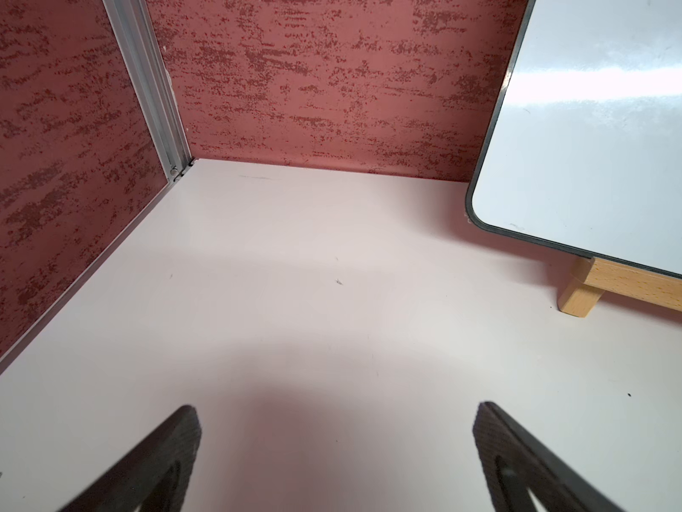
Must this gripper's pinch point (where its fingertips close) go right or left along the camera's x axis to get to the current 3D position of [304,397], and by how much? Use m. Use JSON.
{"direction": "left", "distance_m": 0.023}

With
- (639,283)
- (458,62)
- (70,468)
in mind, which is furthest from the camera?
(458,62)

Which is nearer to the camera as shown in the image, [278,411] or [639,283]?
[278,411]

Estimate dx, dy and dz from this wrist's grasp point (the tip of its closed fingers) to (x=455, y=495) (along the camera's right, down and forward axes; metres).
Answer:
(0.065, 0.076, 0.067)

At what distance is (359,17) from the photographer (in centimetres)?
33.2

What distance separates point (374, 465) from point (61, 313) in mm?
259

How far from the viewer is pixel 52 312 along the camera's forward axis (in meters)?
0.28

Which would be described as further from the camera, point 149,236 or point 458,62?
point 458,62

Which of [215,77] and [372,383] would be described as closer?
[372,383]

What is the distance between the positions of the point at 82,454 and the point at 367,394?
0.562 feet

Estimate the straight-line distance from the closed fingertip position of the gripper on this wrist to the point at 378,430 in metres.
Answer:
0.11

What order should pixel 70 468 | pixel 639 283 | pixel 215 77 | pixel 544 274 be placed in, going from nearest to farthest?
pixel 70 468 → pixel 639 283 → pixel 544 274 → pixel 215 77

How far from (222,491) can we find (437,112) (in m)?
0.43

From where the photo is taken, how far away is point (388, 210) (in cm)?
35.1

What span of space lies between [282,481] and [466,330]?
168 mm

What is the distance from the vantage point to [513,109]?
22.4 centimetres

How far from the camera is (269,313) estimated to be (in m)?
0.24

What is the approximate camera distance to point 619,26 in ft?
0.65

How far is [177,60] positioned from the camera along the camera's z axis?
372 mm

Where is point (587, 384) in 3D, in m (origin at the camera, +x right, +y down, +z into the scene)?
(0.180, 0.088, 0.213)

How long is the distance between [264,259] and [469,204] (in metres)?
0.19

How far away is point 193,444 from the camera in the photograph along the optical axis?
0.301 feet

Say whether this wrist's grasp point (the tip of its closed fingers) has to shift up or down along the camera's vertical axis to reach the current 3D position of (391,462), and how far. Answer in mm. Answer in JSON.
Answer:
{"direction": "down", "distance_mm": 64}

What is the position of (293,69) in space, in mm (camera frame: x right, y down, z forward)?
(-61, -226, 370)

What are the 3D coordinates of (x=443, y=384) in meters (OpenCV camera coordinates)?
(0.073, 0.085, 0.206)

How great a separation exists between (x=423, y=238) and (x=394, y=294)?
0.09 metres

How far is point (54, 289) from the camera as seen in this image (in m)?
0.29
